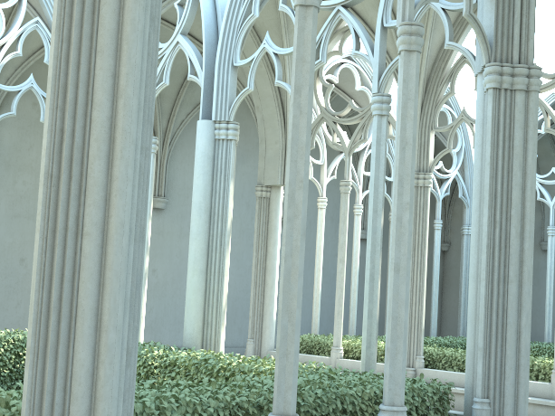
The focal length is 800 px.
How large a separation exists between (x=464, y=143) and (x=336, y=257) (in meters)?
5.33

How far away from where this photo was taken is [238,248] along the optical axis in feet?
72.8

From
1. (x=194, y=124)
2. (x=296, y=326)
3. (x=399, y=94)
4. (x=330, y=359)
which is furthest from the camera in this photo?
(x=194, y=124)

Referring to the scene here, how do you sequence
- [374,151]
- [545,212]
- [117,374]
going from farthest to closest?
[545,212] → [374,151] → [117,374]

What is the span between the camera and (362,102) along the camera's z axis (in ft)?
68.0

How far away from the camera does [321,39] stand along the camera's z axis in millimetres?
10051

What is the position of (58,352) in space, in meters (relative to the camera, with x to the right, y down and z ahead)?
(-1.21, 0.80, 4.45)

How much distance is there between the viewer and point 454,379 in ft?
43.8

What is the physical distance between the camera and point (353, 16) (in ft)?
32.0

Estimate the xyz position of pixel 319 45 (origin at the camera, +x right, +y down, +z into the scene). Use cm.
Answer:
(52, -202, 1009)

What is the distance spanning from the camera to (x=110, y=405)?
442cm

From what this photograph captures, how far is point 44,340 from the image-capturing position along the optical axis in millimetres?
4462

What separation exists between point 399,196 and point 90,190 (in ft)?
9.99

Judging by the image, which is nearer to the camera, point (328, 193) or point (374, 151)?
point (374, 151)

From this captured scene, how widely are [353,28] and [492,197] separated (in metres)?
3.04

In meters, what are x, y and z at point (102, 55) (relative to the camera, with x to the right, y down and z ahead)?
(-0.99, -0.86, 4.64)

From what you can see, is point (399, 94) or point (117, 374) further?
point (399, 94)

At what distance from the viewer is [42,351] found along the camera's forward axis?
445cm

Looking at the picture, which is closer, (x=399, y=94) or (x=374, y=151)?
(x=399, y=94)

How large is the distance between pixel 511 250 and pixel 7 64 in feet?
42.6

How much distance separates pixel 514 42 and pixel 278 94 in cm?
927

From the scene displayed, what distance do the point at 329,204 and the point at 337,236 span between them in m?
1.04

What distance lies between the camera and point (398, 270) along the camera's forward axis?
6703 mm
